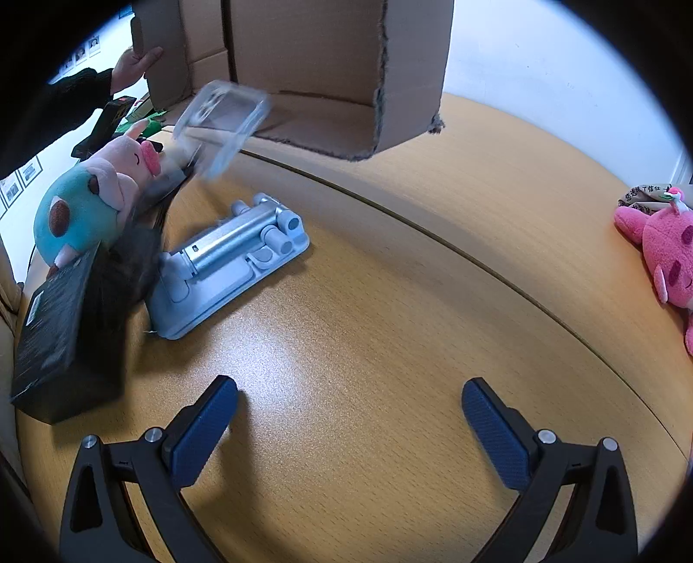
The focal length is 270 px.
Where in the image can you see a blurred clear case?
(221, 125)

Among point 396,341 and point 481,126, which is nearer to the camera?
point 396,341

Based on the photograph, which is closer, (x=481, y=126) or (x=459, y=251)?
(x=459, y=251)

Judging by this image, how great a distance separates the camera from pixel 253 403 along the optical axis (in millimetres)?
107

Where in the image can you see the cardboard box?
(303,65)

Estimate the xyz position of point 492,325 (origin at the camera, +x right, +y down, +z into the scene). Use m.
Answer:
(0.079, 0.014, 0.129)

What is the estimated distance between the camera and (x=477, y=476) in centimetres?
8.5

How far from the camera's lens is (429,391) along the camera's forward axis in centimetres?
11.0

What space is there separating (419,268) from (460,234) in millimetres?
49

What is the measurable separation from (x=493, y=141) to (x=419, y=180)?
241 mm

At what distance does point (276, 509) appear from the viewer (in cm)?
8.0

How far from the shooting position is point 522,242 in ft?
0.559

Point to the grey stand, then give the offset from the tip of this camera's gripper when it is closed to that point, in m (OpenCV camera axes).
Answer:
(233,260), offset (-0.066, -0.059, 0.012)

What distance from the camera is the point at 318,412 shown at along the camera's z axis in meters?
0.106

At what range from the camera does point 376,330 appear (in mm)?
129

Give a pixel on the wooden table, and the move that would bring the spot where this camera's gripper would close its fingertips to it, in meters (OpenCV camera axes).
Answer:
(390, 303), offset (0.021, -0.034, 0.009)

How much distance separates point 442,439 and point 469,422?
0.014 m

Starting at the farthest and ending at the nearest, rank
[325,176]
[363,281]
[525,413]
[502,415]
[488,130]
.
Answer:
1. [488,130]
2. [325,176]
3. [363,281]
4. [525,413]
5. [502,415]

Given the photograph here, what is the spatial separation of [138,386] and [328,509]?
116 mm

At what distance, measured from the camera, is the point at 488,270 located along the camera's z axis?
0.502 feet

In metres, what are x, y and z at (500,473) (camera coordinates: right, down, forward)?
(0.053, 0.060, 0.066)
